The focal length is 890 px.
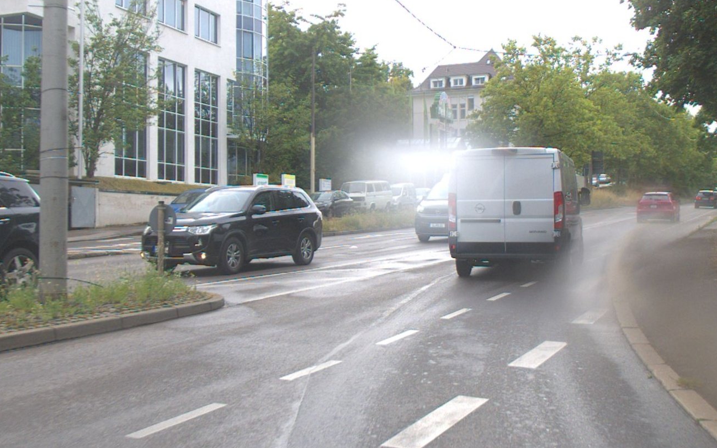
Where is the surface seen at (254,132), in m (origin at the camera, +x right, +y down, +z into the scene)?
(-6.12, -5.12, 52.00)

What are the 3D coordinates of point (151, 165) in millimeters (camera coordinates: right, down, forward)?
(-10297, -2794, 44186)

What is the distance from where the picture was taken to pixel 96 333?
379 inches

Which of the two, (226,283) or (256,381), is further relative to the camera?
(226,283)

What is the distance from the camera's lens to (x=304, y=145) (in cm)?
5220

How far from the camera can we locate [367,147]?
63553mm

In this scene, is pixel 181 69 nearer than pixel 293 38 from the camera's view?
Yes

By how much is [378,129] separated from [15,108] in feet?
98.5

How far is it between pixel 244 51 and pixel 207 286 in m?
42.1

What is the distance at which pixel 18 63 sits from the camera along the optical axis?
125 ft

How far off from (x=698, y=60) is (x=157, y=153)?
2895 cm

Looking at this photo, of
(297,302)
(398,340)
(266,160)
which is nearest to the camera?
(398,340)

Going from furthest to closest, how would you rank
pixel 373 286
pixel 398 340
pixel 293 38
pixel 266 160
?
pixel 293 38 > pixel 266 160 > pixel 373 286 > pixel 398 340

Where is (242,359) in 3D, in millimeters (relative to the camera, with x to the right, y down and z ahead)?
(-1082, 1196, 8328)

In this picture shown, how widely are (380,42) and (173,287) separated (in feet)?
196

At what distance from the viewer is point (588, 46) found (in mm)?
76607

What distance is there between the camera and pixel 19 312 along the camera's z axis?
9.44 meters

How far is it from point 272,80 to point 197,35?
699 centimetres

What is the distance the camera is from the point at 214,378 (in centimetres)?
748

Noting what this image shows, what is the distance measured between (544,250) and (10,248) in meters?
8.28

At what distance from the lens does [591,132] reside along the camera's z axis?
184 feet

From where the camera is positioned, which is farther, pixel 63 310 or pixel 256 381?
pixel 63 310

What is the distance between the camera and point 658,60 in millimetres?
26955
